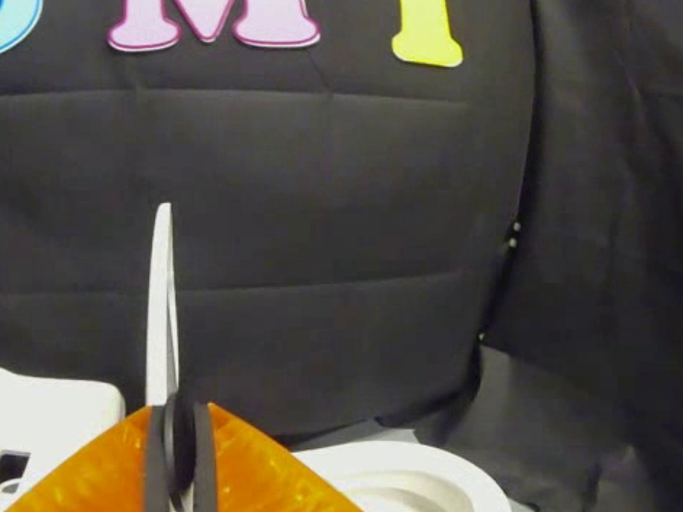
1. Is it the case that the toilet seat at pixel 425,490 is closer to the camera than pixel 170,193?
yes
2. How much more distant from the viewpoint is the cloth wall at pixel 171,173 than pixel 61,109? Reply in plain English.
Around 13 cm deeper.
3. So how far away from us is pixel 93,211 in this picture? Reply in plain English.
That's 75 cm.
